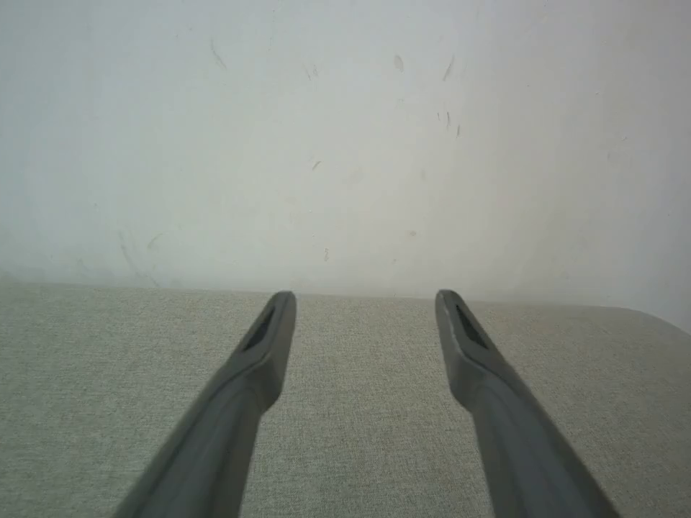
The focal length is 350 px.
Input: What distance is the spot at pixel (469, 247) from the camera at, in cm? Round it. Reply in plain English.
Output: The spot at pixel (469, 247) sits 55 centimetres from the camera.
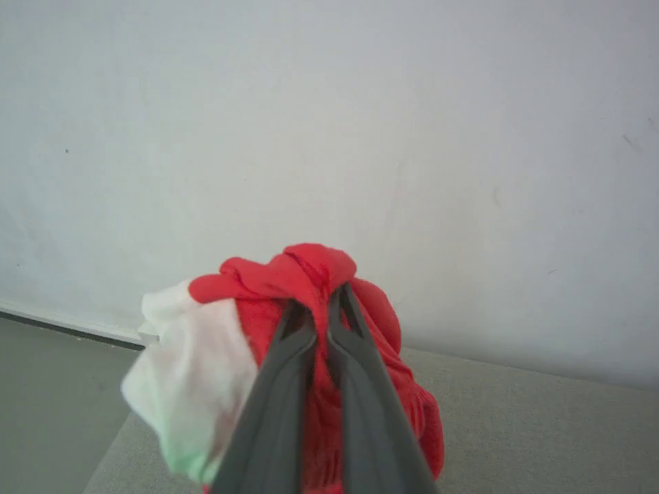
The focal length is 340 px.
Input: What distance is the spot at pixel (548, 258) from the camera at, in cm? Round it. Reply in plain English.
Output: The spot at pixel (548, 258) sits 45 centimetres from the camera.
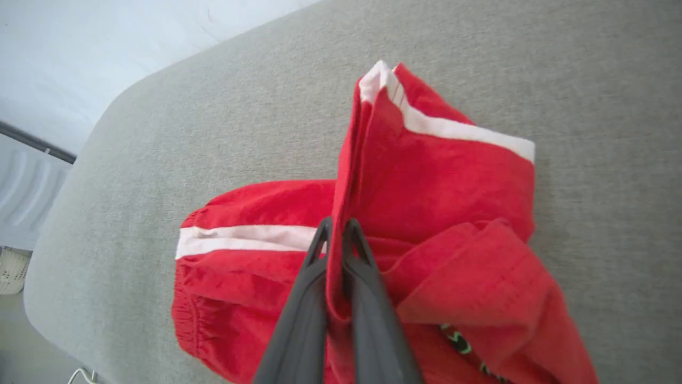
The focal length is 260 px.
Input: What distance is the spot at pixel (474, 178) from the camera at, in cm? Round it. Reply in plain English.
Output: The spot at pixel (474, 178) sits 12 centimetres from the camera.
